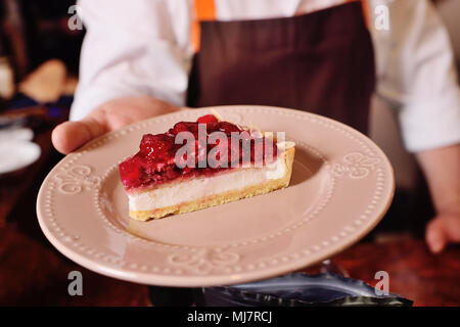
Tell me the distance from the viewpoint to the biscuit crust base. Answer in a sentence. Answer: From the viewpoint of this photo, the biscuit crust base is 46.4 centimetres away.
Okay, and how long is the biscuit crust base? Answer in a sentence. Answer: The overall length of the biscuit crust base works out to 11.4 centimetres.
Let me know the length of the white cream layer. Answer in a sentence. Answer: The estimate for the length of the white cream layer is 10.7 centimetres.
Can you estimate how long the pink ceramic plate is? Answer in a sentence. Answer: The length of the pink ceramic plate is about 21.9 centimetres.
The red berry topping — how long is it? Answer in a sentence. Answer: At full length, the red berry topping measures close to 10.5 centimetres.
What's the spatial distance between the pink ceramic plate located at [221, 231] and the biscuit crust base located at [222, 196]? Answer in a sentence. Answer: distance from the pink ceramic plate located at [221, 231] to the biscuit crust base located at [222, 196] is roughly 4.9 centimetres
